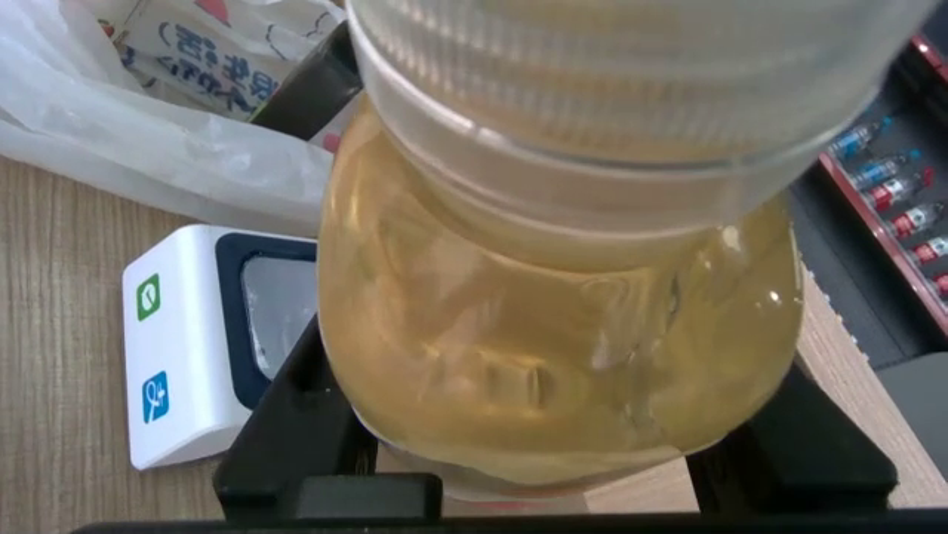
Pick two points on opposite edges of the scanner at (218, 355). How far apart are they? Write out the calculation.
Real size ≈ 9.9 cm
Endpoints: (218, 227), (218, 453)
Size in the image = 453 - 227 = 226 px
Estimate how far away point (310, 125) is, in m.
0.325
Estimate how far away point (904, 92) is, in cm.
160.7
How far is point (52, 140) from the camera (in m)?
0.205
